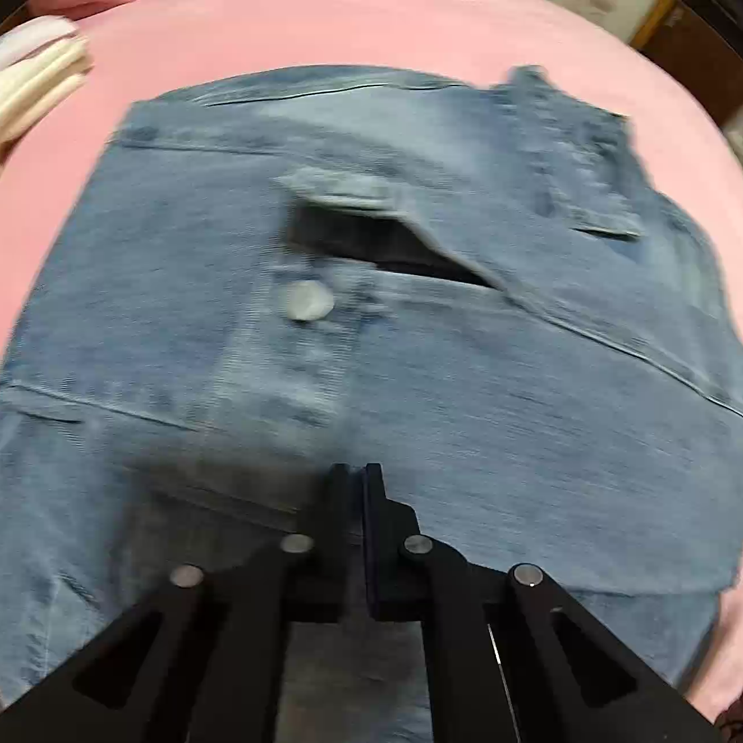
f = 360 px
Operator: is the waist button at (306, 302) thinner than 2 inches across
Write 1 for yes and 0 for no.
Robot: 1
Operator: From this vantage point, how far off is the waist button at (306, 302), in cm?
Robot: It's roughly 13.3 centimeters from the lens.
